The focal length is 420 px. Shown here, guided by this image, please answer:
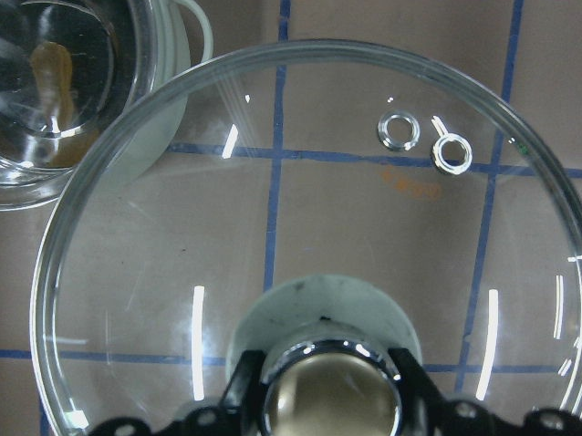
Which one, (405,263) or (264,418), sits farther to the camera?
(405,263)

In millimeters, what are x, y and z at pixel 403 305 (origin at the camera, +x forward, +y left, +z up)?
(480, -128, -99)

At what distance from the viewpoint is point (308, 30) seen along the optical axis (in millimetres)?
422

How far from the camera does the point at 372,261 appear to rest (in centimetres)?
46.9

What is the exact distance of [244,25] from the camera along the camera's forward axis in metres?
0.418

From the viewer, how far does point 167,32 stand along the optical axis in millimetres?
304

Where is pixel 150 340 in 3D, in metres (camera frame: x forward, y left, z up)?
(0.422, 0.139, -0.122)

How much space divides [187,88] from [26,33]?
0.293 metres

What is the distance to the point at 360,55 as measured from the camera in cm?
17.4

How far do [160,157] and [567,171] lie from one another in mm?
425

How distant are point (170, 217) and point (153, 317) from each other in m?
0.100

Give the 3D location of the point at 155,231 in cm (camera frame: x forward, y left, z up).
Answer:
(40.8, 13.0, -1.3)

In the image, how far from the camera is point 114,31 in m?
0.373

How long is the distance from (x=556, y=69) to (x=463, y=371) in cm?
34.9

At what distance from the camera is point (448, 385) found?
49.9 centimetres

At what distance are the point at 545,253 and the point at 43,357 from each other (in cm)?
48.5

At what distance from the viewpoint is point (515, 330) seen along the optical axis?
0.484 metres

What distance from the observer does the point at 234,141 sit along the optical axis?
0.406 metres

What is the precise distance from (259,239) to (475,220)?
238 mm

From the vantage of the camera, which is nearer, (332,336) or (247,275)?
(332,336)

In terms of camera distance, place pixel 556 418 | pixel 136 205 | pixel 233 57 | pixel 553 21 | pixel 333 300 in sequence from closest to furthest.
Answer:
pixel 556 418 < pixel 333 300 < pixel 233 57 < pixel 136 205 < pixel 553 21

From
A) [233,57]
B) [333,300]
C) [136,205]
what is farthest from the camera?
[136,205]

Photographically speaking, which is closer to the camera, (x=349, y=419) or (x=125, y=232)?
(x=349, y=419)
